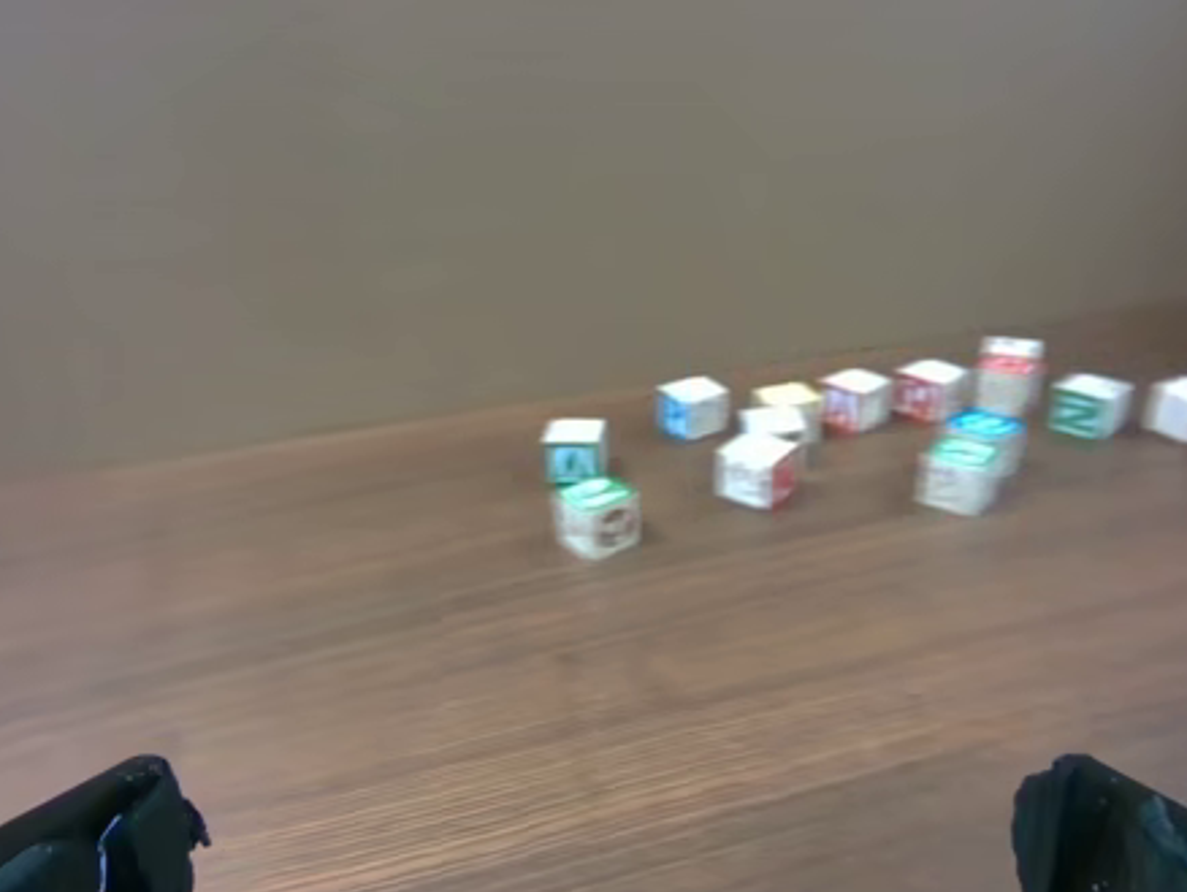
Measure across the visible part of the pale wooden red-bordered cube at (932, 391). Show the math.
Real size ~ 4.3 cm
Edge pixels: (895, 391), (966, 391)
Apparent size = 966 - 895 = 71 px
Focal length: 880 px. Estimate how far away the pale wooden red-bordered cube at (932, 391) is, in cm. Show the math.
Distance = focal length * real size / apparent size = 880 * 4.3 / 71 = 53.3 cm
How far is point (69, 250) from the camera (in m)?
0.522
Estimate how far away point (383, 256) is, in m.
0.569
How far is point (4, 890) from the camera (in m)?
0.068
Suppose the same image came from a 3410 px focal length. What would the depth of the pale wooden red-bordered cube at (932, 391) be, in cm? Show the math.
Distance = focal length * real size / apparent size = 3410 * 4.3 / 71 = 206.5 cm
